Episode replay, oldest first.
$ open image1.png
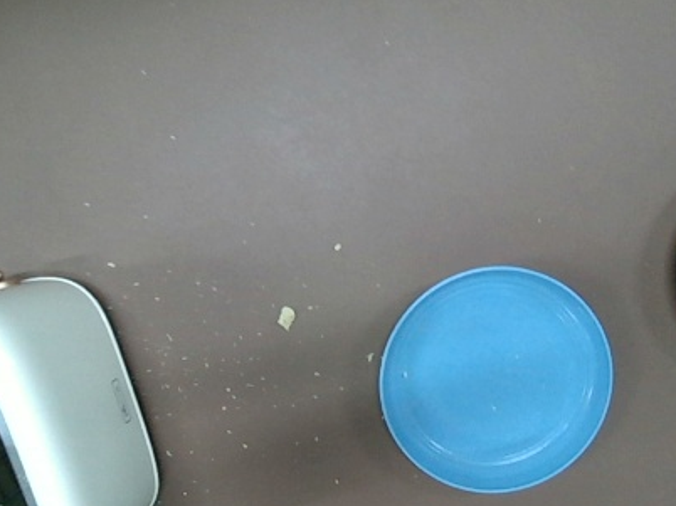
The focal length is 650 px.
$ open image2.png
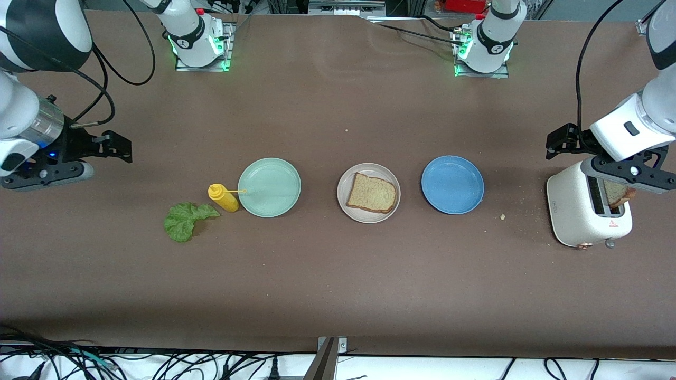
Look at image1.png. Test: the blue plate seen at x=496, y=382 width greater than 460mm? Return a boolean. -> false
